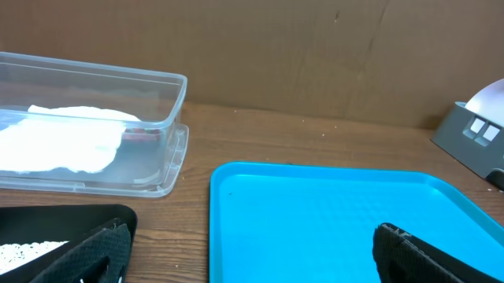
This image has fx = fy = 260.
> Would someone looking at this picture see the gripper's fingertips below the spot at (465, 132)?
yes
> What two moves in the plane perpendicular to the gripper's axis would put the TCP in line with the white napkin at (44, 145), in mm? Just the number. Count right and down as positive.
[-240, 60]
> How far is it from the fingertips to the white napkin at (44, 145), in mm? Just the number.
311
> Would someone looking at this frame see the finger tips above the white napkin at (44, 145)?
no
